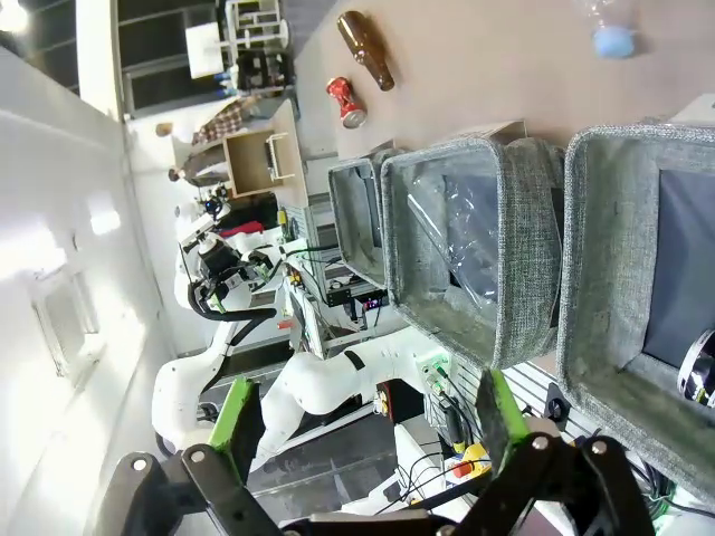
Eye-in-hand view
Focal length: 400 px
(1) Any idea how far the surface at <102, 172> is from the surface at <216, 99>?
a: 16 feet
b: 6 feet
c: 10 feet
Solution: b
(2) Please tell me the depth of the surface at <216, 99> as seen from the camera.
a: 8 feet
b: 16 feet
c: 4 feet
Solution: b
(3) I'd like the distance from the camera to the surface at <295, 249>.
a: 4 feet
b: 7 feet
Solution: b
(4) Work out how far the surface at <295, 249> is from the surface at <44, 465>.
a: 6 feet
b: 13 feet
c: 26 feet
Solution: a
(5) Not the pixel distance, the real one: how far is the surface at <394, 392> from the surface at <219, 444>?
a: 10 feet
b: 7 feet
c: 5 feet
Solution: b
